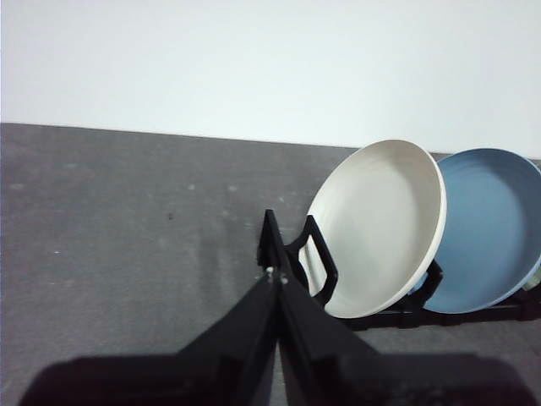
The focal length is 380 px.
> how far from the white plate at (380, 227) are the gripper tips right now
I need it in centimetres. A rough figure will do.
The white plate at (380, 227) is 31 cm away.
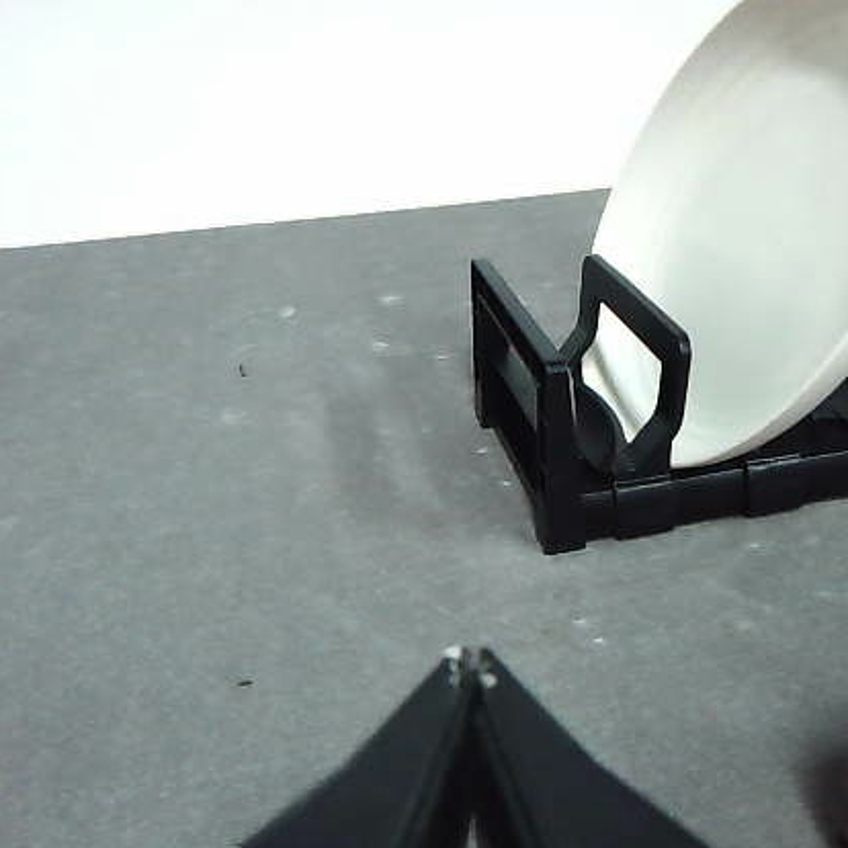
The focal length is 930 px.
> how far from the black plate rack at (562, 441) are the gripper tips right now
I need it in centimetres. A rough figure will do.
The black plate rack at (562, 441) is 21 cm away.
